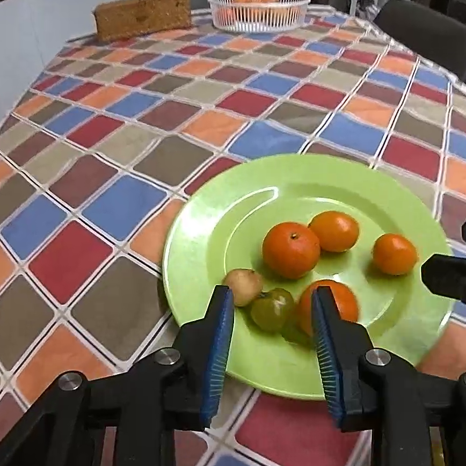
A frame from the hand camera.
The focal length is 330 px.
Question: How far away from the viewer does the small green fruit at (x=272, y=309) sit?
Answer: 194 millimeters

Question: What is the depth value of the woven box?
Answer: 673 millimeters

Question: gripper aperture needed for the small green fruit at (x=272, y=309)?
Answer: 25 millimeters

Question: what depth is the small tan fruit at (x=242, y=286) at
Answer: 203 millimeters

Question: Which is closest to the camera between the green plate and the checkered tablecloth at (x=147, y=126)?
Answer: the green plate

